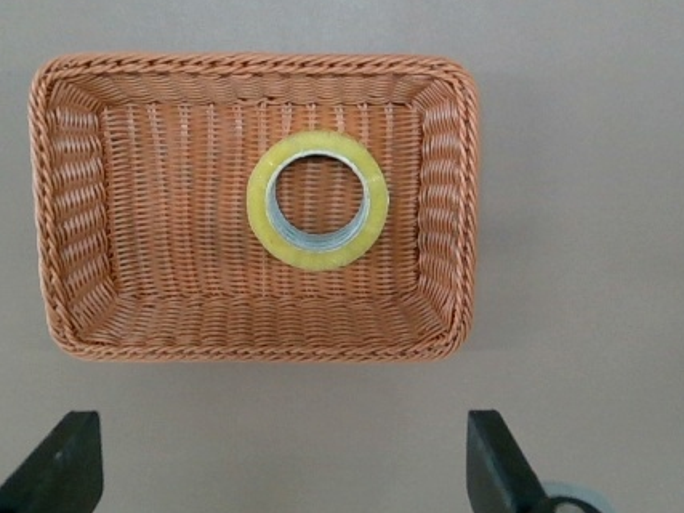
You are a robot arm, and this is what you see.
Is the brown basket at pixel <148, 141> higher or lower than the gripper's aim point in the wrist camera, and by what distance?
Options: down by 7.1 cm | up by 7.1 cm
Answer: up by 7.1 cm
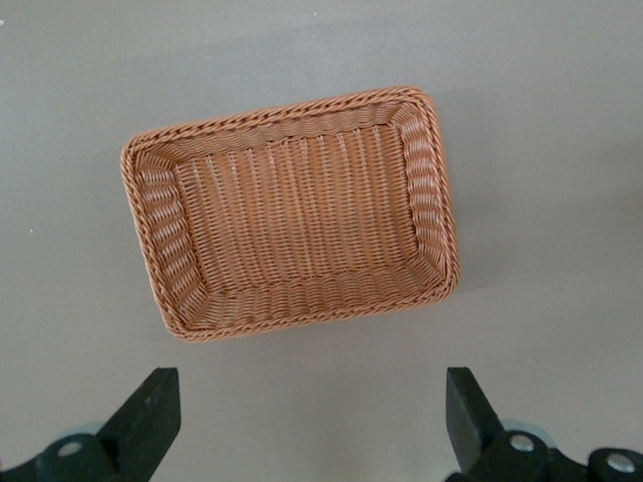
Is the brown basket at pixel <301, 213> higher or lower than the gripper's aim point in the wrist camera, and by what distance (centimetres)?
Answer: up by 1.9 cm
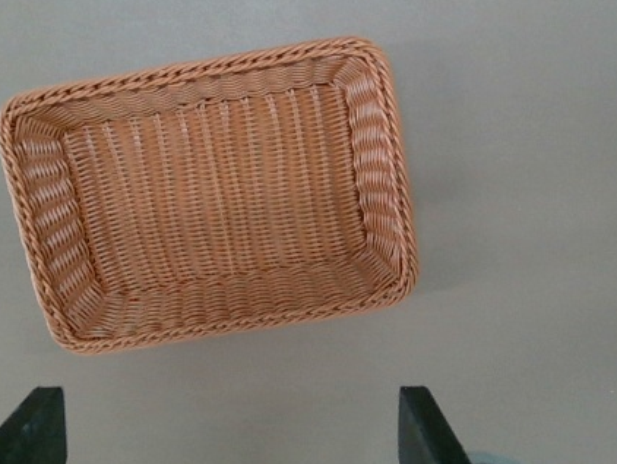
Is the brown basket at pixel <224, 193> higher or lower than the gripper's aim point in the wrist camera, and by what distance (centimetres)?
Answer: up by 1.9 cm
